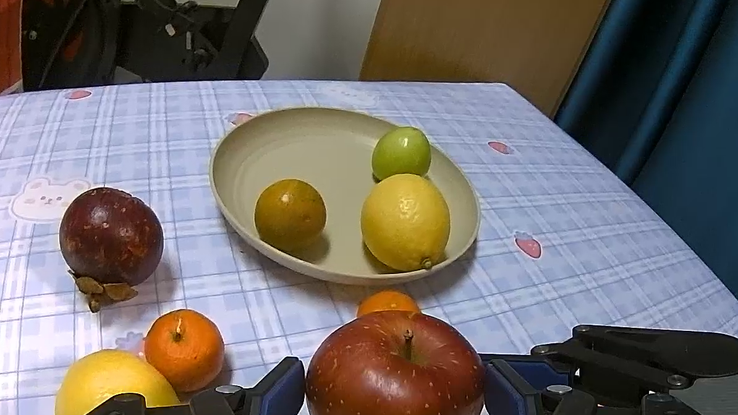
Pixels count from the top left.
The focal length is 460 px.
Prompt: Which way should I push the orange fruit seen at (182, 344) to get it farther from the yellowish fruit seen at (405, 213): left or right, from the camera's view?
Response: left

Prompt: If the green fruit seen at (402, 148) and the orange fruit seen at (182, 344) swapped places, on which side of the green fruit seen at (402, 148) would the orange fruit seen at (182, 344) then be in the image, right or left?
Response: right

